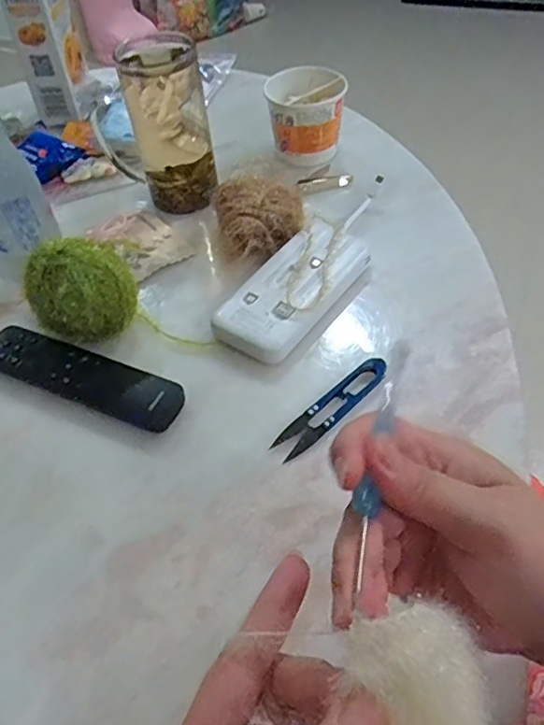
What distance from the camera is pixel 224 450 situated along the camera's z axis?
38.3 centimetres

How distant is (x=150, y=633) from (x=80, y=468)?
122 millimetres

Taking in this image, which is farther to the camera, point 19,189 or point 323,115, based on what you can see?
point 323,115

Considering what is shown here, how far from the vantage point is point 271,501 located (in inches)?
14.08

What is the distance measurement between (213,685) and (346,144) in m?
0.555

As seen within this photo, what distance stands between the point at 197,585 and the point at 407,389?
0.632 feet

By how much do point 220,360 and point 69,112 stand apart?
0.435m

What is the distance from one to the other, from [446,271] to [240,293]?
173mm

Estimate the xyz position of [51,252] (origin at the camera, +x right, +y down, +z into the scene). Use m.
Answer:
(-0.161, -0.080, 0.420)

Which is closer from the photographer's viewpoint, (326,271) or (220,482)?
(220,482)

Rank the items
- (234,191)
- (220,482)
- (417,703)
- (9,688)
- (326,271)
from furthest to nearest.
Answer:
(234,191) → (326,271) → (220,482) → (9,688) → (417,703)

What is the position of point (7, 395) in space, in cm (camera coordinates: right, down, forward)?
(-19.6, 2.5, 42.5)

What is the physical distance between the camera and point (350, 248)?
48.1 cm

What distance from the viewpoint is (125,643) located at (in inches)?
12.19

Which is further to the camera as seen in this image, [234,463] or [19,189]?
[19,189]

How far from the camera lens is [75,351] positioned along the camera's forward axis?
43.7 cm

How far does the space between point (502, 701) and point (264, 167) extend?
498 millimetres

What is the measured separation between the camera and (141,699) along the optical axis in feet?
0.958

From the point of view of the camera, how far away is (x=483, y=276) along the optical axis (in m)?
0.473

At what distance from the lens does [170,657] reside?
11.93 inches

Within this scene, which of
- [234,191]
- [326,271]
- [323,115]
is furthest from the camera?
[323,115]

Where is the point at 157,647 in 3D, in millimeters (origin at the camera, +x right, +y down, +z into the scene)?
(-61, 152, 306)

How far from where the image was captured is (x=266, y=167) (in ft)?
1.951
